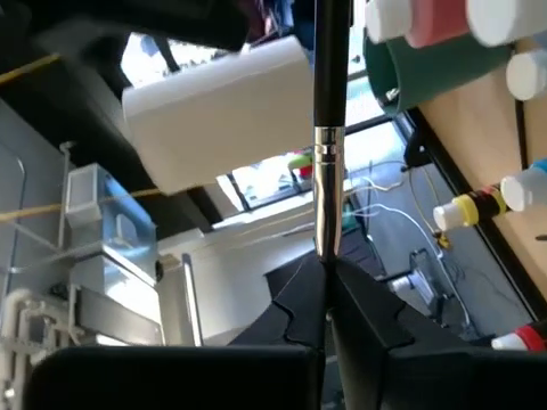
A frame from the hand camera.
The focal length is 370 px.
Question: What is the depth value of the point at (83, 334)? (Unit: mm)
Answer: 2822 mm.

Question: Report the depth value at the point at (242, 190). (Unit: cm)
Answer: 521.2 cm.

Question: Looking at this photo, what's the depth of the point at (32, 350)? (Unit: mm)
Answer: 2514 mm.

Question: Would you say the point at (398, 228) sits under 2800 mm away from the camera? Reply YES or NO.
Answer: NO.

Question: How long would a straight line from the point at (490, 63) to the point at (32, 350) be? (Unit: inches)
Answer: 119.8 in.

